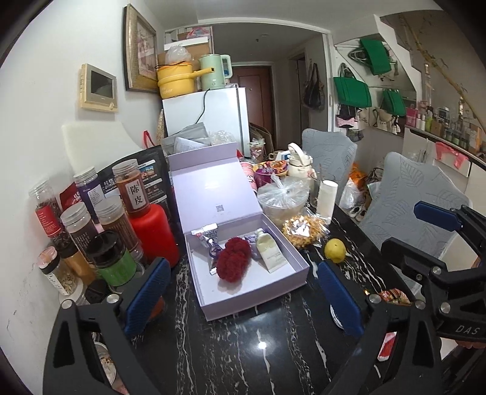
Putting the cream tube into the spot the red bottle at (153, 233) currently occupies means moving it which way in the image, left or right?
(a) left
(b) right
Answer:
(a) left
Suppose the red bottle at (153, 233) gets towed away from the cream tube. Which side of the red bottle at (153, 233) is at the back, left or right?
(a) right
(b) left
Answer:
(a) right
